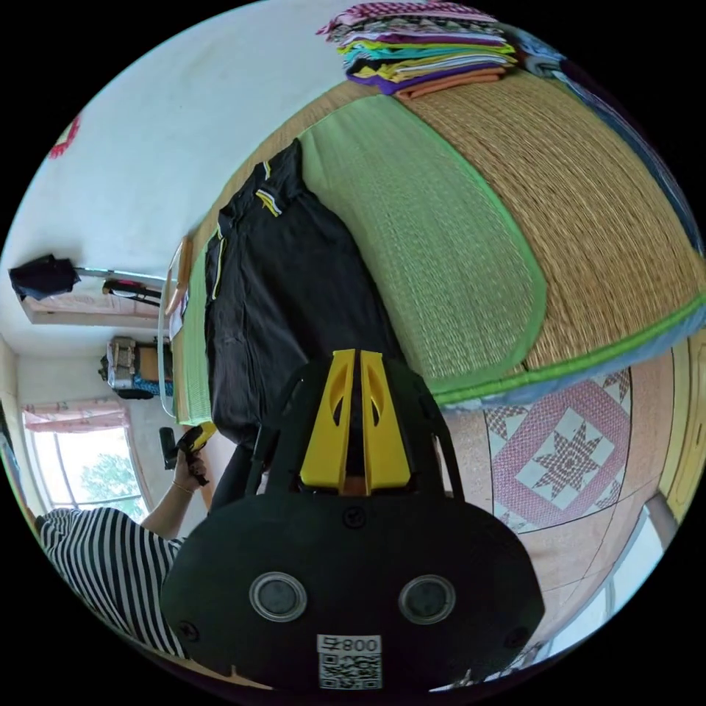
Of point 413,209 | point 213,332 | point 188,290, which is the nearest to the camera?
point 413,209

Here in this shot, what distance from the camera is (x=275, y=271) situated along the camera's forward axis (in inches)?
16.14

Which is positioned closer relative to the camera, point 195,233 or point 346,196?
point 346,196

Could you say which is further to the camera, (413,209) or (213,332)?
(213,332)

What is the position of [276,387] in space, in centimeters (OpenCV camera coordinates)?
(-16.0, 5.7, 38.9)

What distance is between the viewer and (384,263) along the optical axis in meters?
0.276

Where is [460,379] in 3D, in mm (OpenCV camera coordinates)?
(120, 23, 218)

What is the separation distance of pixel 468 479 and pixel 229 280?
119.5 cm

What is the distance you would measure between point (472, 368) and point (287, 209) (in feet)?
1.678

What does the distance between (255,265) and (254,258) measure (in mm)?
26

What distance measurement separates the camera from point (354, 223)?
0.305 metres

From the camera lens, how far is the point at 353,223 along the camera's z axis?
12.06 inches

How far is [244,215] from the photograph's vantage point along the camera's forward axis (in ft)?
1.742

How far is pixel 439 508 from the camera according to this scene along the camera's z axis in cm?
4.6

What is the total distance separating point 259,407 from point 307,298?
25.3 cm

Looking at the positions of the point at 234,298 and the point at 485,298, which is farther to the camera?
the point at 234,298

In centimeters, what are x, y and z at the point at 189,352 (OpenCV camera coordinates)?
(-84.4, -3.2, 83.9)

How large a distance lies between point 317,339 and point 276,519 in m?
0.304

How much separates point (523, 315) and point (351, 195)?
1.129ft

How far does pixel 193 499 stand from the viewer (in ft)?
7.367

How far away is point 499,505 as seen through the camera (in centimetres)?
64.3

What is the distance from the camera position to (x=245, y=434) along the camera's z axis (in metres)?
0.420

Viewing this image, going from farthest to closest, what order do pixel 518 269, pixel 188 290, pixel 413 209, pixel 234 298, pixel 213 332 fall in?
pixel 188 290 → pixel 213 332 → pixel 234 298 → pixel 413 209 → pixel 518 269
